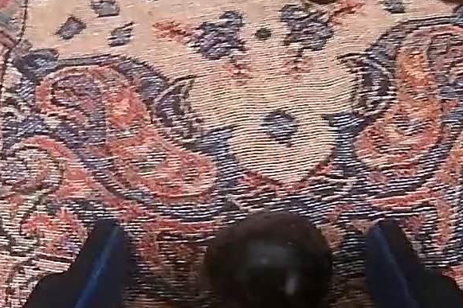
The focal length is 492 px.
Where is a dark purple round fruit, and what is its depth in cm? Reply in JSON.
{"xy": [269, 269], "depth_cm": 10.4}
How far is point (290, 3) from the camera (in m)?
0.17
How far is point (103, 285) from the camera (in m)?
0.09
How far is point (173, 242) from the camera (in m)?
0.13
